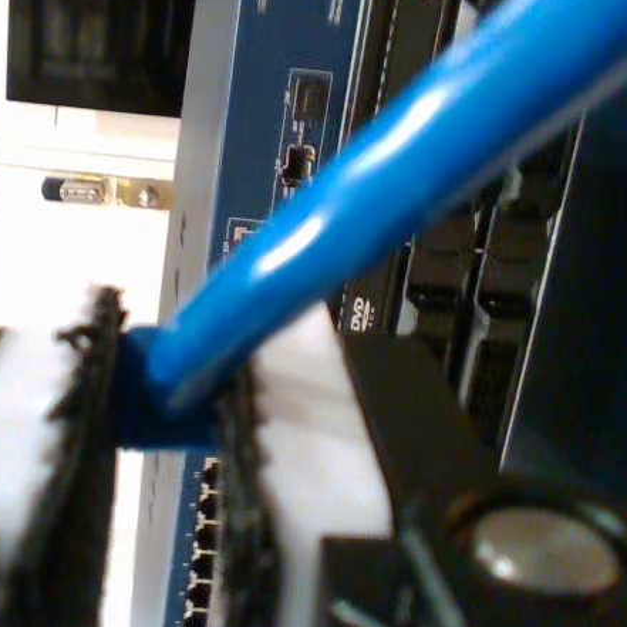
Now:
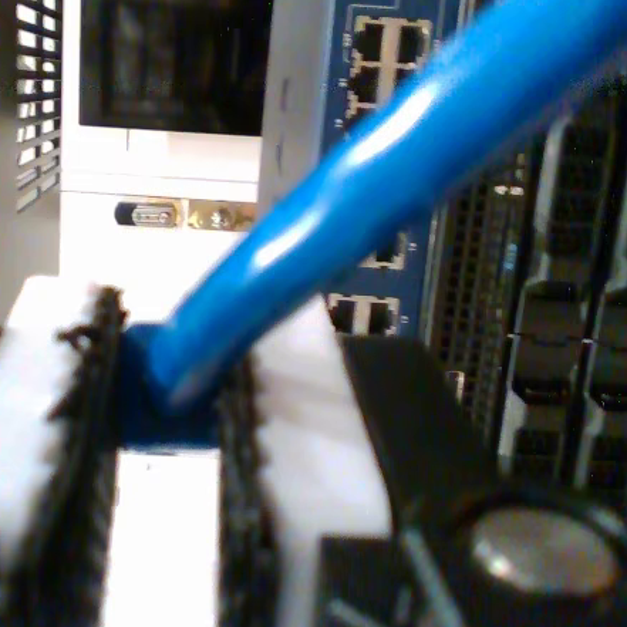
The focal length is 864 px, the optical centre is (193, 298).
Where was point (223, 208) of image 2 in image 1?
[151, 186]
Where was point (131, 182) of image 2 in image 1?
[59, 158]
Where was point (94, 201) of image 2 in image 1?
[19, 175]
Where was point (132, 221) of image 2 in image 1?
[60, 196]
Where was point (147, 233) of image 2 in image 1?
[77, 211]
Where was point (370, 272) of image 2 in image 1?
hidden
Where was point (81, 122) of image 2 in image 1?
[8, 97]
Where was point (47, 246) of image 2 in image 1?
out of view
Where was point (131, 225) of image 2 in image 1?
[59, 201]
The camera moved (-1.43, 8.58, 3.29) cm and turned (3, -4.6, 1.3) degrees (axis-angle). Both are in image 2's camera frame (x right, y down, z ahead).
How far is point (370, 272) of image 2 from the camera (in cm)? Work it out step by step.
Match in image 1: hidden, so can't triangulate
Depth ~ 32.0 cm
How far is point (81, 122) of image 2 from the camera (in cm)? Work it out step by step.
Match in image 1: (8, 97)
Lens distortion: small
With the camera's turn undone = (8, 97) rotated by (-3, 4.6, -1.3) degrees = (77, 150)
Disparity in y = 150 - 122 = 28 px
Pixels from centre = 150 - 298 = -148 px
Depth = (focal length * move down - pixels from centre * move ahead) / disparity = (864 * 8.58 - (-148) * 3.29) / 28 = (7413.12 - (-486.92)) / 28 = 7900.04 / 28 = 282.1 cm
